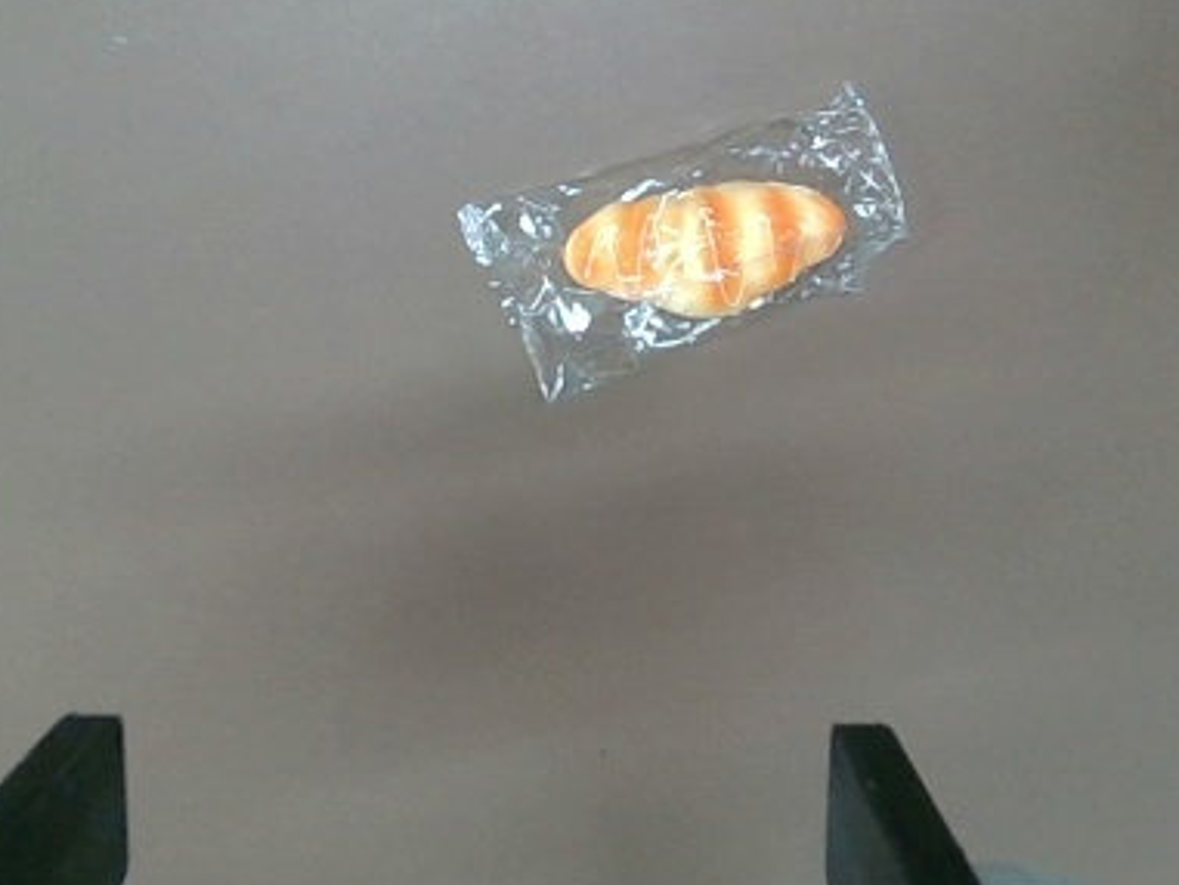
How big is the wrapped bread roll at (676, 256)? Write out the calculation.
Physical size ~ 13.7 cm
Endpoints: (566, 272), (845, 232)
Size in the image = sqrt((845 - 566)**2 + (272 - 232)**2) = 282 px
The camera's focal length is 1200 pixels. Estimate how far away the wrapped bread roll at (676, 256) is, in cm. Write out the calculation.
Depth = focal length * physical size / size in the image = 1200 * 13.7 / 282 = 58.3 cm
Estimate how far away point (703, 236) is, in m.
0.575
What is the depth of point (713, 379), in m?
0.600
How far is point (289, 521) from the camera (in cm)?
61.3
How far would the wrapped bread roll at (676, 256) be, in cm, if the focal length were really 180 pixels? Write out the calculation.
Depth = focal length * physical size / size in the image = 180 * 13.7 / 282 = 8.7 cm
